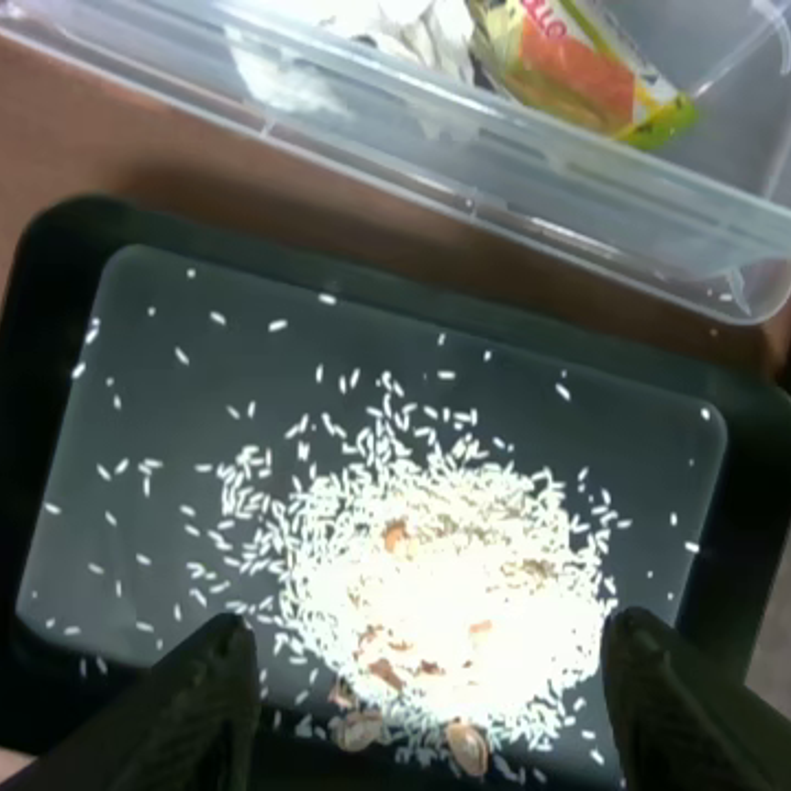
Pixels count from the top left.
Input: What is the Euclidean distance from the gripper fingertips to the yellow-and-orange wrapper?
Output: 229 mm
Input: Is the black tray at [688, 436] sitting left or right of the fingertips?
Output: Right
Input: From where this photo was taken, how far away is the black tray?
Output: 273 mm
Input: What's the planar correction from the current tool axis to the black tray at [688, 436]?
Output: 102 mm to the right / 61 mm down
